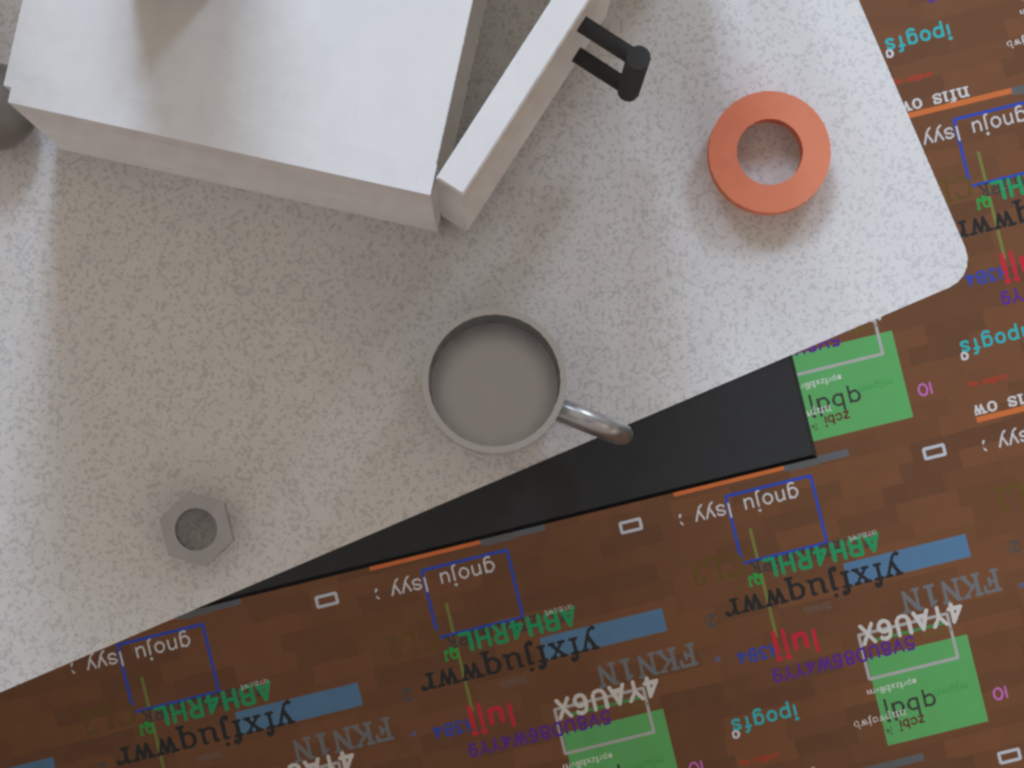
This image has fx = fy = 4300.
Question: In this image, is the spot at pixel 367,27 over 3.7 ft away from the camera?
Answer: yes

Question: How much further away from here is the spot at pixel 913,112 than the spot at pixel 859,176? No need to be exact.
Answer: That's about 2 ft.

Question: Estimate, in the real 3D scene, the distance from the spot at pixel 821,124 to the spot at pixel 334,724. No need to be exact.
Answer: My estimate is 3 ft.

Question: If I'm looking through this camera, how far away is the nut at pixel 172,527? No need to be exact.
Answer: Estimated at 7 ft.

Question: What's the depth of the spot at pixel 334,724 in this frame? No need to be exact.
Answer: 9 ft or so.

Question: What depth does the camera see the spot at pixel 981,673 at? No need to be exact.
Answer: I'd estimate 9 ft.

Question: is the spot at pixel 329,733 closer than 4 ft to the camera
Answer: no

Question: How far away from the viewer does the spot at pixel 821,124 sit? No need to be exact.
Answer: It's roughly 7 ft from the lens.

